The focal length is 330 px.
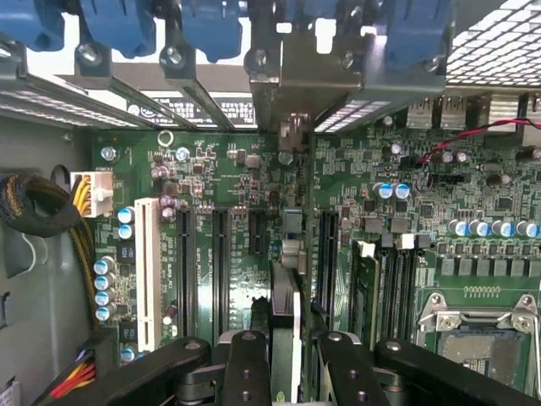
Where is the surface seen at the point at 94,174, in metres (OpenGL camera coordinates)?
(-0.090, 0.016, -0.169)

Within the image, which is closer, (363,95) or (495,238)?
(363,95)

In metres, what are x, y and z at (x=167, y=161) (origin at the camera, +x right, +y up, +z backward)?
(-0.058, 0.025, -0.189)

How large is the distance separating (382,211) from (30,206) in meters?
0.17

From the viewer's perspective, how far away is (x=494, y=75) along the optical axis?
0.14 meters

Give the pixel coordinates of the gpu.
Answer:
(286,304)

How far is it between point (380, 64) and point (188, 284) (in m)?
0.16

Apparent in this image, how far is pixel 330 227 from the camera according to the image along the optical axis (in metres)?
0.19

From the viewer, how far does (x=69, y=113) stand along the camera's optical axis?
0.13 m

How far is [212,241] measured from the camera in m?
0.19

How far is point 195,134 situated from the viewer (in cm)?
18.7

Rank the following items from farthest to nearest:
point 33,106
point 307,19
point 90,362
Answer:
1. point 90,362
2. point 33,106
3. point 307,19

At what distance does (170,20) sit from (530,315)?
24.4 cm

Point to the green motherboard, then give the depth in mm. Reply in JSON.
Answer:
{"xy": [227, 219], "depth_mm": 192}

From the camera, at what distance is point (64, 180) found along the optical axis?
0.579 ft

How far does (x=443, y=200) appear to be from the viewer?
19.3 cm

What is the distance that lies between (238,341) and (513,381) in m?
0.20

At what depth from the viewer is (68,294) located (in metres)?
0.18

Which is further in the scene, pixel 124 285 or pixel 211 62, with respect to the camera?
pixel 124 285
